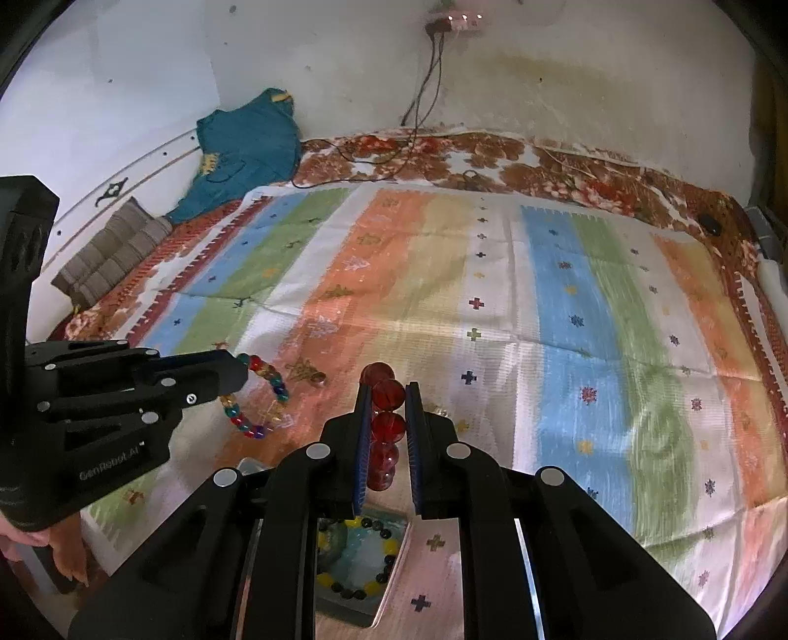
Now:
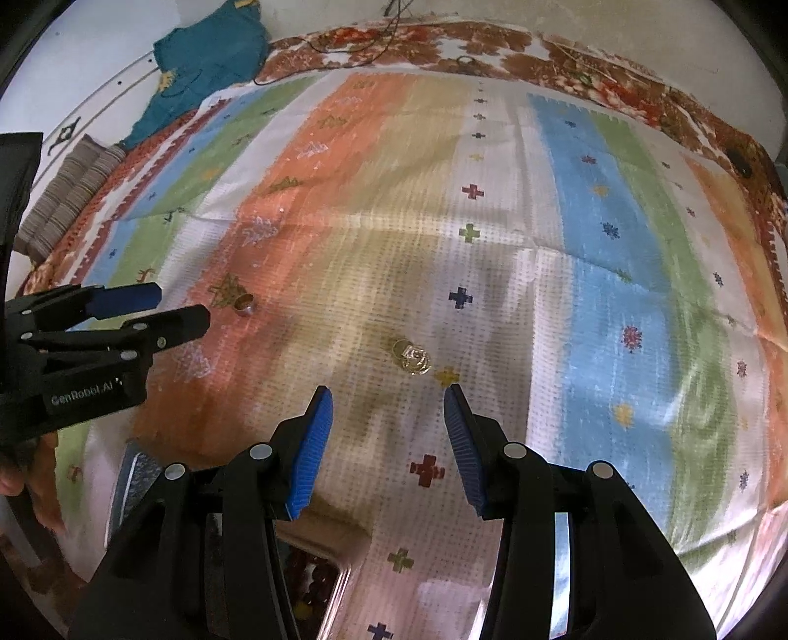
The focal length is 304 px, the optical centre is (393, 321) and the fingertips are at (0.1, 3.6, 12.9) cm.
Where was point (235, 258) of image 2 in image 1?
[305, 345]
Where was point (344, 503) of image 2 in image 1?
[395, 507]
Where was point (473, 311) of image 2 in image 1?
[477, 385]
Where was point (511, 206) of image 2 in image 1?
[503, 312]
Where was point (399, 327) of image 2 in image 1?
[429, 397]
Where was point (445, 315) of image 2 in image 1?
[459, 389]
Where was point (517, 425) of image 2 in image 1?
[507, 453]
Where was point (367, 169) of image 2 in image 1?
[400, 285]
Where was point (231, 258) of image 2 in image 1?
[301, 345]
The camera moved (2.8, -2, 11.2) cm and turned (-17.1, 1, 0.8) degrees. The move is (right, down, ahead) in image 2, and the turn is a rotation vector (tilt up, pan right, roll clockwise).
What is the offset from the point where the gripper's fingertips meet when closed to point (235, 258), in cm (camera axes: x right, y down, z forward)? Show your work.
Match in image 1: (305, 345)
Lens distortion: too large to triangulate
Estimated depth ≈ 24.7 cm
Right of the camera ≈ -14.5 cm
Down from the camera ≈ -5.8 cm
From the fingertips = (right, down, depth) − fingertips = (-14.5, -5.8, 24.7) − (0.1, 3.6, 12.9) = (-14.6, -9.4, 11.8) cm
Would closing now pinch that exact spot? no
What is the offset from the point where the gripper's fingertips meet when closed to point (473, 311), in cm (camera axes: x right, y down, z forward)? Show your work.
Match in image 1: (477, 385)
Lens distortion: too large to triangulate
Estimated depth ≈ 20.1 cm
Right of the camera = (x − centre x) × depth / focal length = (473 − 393) × 20.1 / 304 = 5.3 cm
Down from the camera = (y − centre y) × depth / focal length = (311 − 321) × 20.1 / 304 = -0.7 cm
From the fingertips = (right, down, depth) − fingertips = (5.3, -0.7, 20.1) − (0.1, 3.6, 12.9) = (5.2, -4.3, 7.2) cm
Would closing now pinch that exact spot? no
